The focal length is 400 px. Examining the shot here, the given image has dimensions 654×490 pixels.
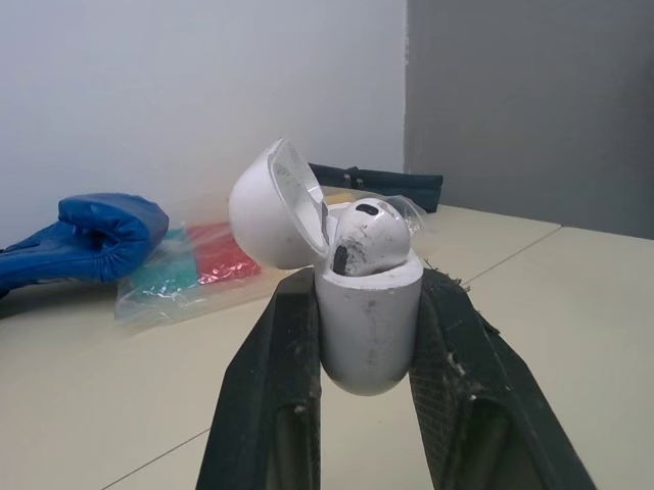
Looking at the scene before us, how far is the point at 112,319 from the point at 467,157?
2.343 ft

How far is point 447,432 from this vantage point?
63mm

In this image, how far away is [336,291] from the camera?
7.0 cm

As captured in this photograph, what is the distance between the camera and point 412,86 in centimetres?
89.4

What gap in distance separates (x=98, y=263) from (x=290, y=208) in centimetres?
38.4

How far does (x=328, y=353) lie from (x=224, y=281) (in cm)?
35.5

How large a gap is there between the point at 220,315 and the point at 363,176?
369 mm

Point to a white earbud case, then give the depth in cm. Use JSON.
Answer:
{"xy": [368, 327], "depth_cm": 7.1}

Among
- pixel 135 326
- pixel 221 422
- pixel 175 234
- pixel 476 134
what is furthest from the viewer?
pixel 476 134

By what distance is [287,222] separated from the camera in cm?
6.9

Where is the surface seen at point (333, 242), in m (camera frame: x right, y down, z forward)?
(0.001, -0.001, 0.074)

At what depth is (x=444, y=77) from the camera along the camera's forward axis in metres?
0.83

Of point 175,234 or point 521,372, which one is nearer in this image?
point 521,372

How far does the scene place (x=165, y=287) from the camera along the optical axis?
39.0 cm

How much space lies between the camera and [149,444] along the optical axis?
0.780 feet

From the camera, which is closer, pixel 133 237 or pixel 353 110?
pixel 133 237

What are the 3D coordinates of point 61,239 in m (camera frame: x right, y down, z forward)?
(-0.295, -0.007, 0.444)

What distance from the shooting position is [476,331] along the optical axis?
0.07 m
